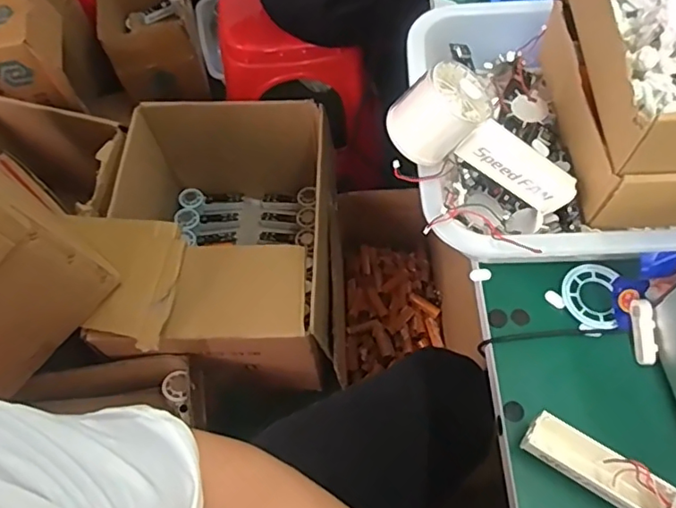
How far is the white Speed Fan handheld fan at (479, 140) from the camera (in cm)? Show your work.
Opposite edges: (423, 74), (554, 212)
Real span ≈ 15.0 cm
Span in pixels = √((554 - 423)² + (212 - 74)²) = 190 px
Focal length ≈ 560 px
Depth = focal length · real span / span in pixels = 560 · 15.0 / 190 = 44.2 cm
